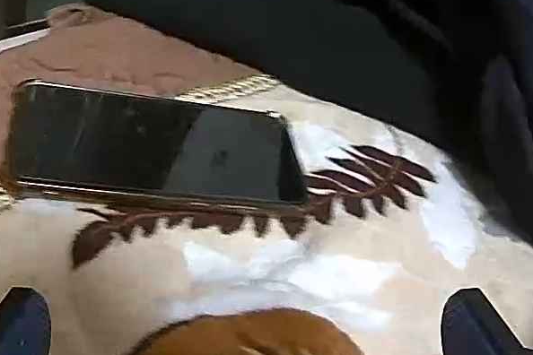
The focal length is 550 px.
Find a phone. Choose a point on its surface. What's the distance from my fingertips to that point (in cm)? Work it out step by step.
Where the fingertips would meet: pixel (246, 286), depth: about 13.1 cm
Phone: pixel (74, 143), depth: about 26.8 cm
Ahead = object depth - fingertip depth = 26.8 - 13.1 = 13.7 cm
Right of the fingertips: about -8.6 cm
Down from the fingertips: about -3.4 cm
Total distance = sqrt(ahead^2 + right^2 + down^2) = sqrt(13.7^2 + (-8.6)^2 + (-3.4)^2) = 16.5 cm
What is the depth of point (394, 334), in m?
0.238
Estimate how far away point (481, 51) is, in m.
0.325
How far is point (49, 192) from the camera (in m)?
0.246
